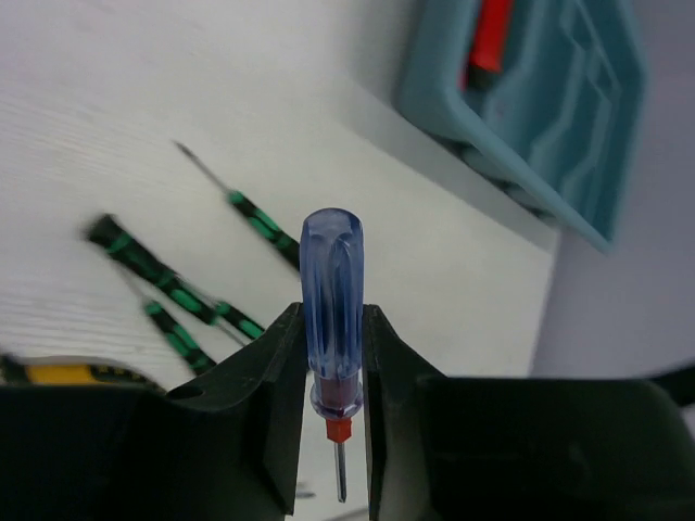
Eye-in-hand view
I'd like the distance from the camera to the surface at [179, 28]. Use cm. Roughly 24.6 cm from the viewpoint.
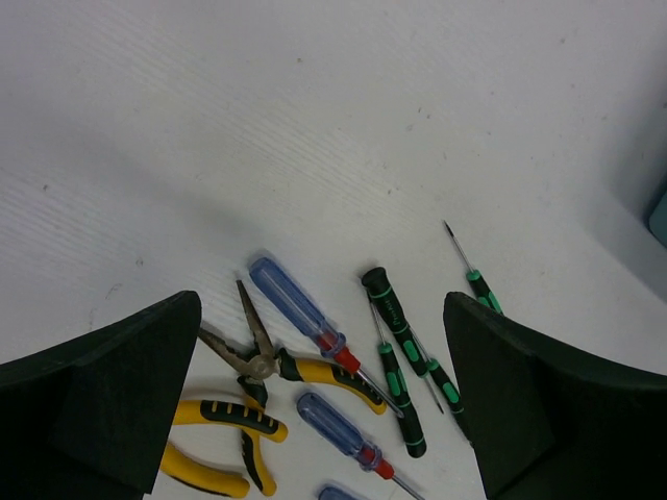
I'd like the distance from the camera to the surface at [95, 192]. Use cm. Roughly 22.0 cm from the viewpoint.
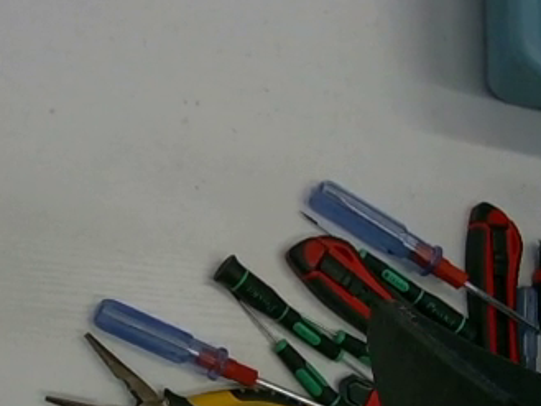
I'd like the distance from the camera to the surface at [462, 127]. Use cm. Roughly 50.5 cm from the viewpoint.
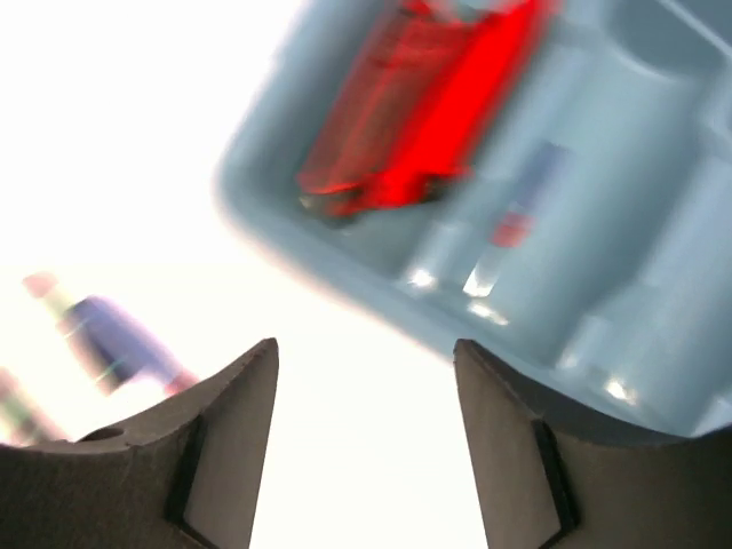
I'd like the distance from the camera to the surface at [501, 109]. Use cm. Roughly 28.3 cm from the viewpoint.
